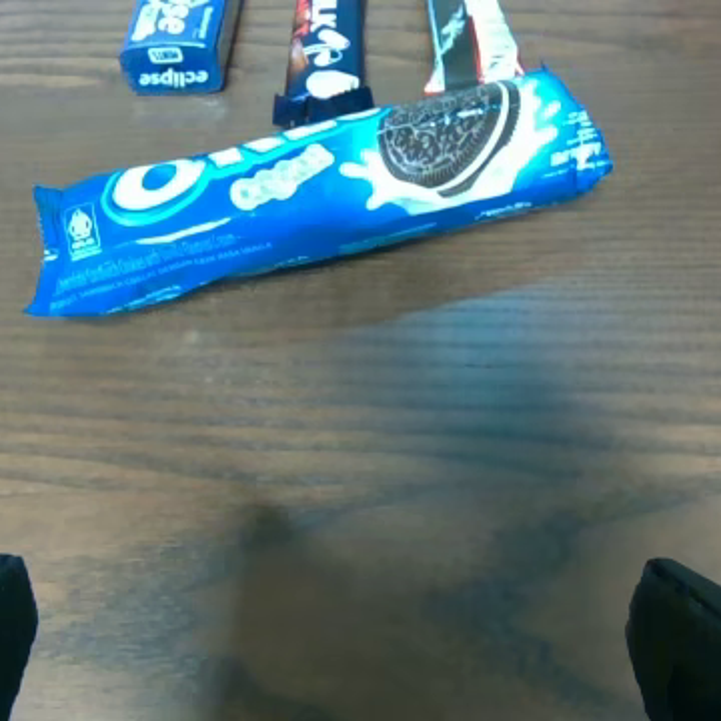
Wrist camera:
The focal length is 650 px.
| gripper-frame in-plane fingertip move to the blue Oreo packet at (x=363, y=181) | 1.2cm right, 3.5cm up |
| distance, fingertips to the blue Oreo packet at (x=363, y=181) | 13.1cm |
